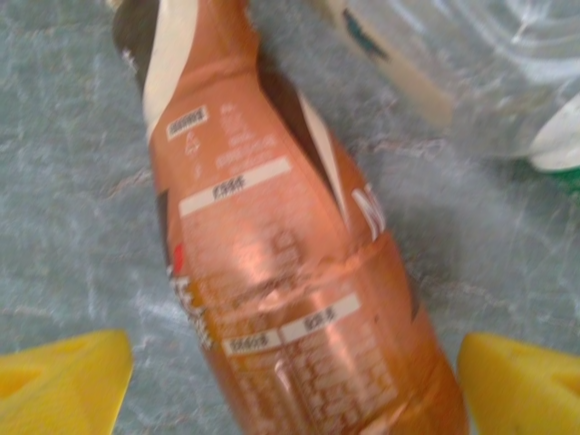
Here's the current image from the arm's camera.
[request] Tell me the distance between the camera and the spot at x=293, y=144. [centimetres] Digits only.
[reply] 7.1
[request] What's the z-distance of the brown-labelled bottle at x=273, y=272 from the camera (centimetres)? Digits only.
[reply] 6.8
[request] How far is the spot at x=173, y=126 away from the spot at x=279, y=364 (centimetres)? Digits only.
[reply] 5.5
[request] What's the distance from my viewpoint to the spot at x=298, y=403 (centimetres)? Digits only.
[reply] 6.9
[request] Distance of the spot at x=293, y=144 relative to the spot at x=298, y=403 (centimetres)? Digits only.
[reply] 5.1
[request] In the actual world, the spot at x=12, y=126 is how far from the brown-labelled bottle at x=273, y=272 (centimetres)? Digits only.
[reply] 12.5
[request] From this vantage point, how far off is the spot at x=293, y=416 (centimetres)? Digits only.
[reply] 7.0
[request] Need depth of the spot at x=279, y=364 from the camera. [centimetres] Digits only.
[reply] 6.9
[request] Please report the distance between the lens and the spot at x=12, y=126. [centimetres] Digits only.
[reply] 12.9
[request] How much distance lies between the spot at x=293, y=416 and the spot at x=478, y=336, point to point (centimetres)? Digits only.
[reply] 4.9
